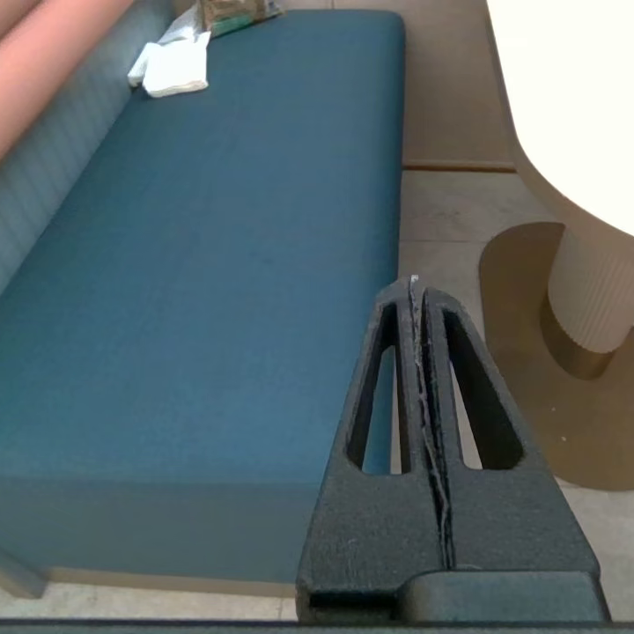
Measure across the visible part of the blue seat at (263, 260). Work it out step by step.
Actual span ≈ 111.3 cm
Opposite edges: (61, 566), (403, 49)
Span in pixels = sqrt((403 - 61)^2 + (566 - 49)^2) = 620 px
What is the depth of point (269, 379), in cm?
64.7
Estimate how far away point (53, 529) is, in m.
0.71
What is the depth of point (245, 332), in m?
0.69
